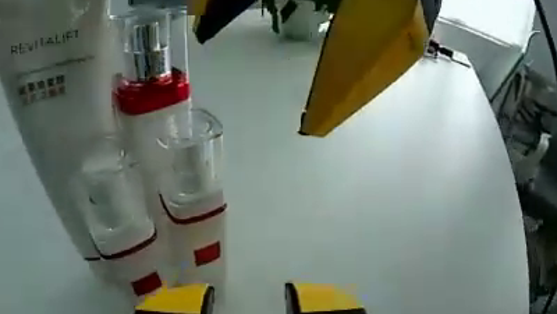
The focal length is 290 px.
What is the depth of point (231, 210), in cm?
24.3
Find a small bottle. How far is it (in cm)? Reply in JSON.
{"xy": [191, 187], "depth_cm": 12.3}
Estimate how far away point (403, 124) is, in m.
0.405
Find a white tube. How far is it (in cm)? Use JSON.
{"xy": [48, 30], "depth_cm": 8.8}
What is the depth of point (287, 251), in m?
0.210
